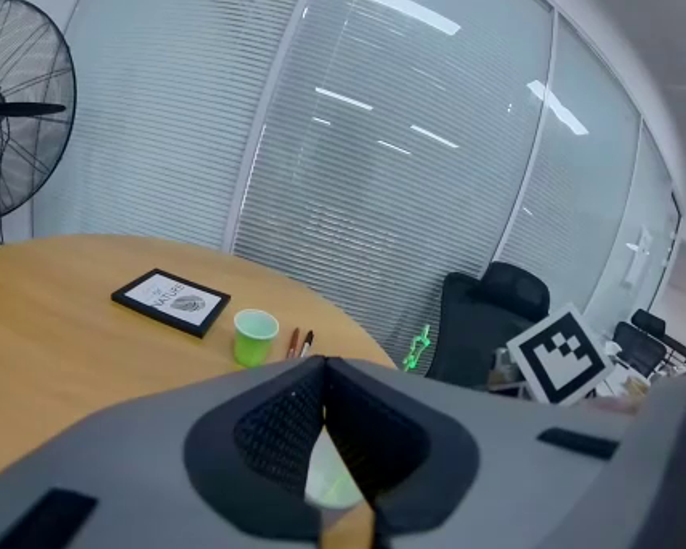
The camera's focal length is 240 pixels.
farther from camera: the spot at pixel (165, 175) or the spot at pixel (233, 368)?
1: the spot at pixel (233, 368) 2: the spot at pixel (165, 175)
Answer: 2
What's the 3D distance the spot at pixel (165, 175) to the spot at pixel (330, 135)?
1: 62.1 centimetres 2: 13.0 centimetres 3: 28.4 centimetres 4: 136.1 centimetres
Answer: 1
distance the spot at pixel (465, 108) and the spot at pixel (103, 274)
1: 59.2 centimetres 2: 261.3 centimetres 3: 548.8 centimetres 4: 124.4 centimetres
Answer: 4
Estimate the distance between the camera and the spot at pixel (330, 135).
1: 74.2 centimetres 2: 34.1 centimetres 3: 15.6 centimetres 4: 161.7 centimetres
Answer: 1
